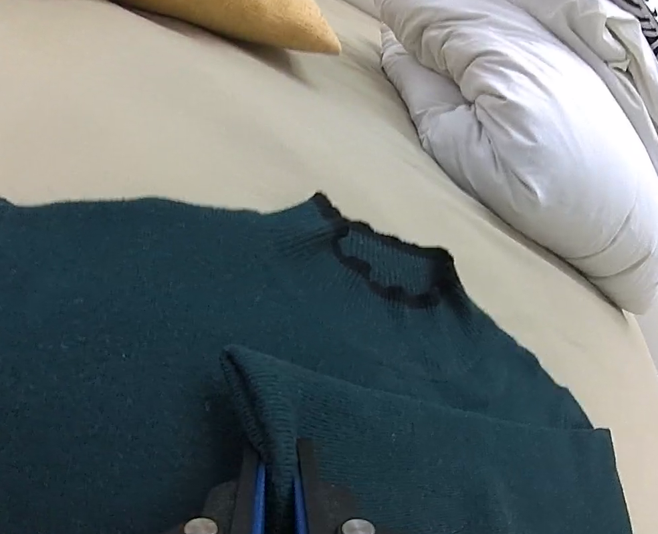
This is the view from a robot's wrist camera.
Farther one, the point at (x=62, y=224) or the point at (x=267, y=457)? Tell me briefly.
Looks like the point at (x=62, y=224).
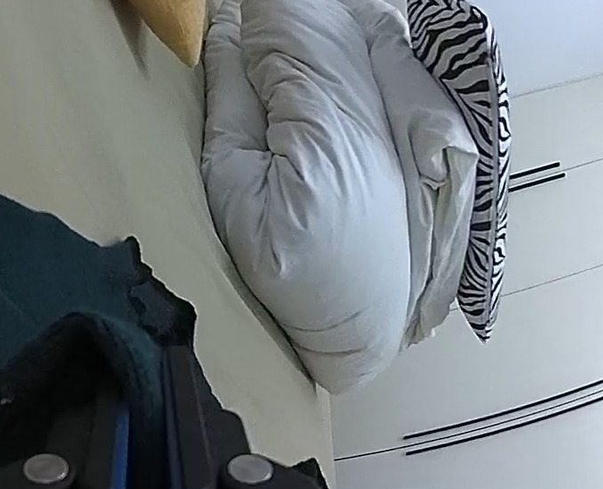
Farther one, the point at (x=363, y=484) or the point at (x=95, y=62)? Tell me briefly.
Looks like the point at (x=363, y=484).
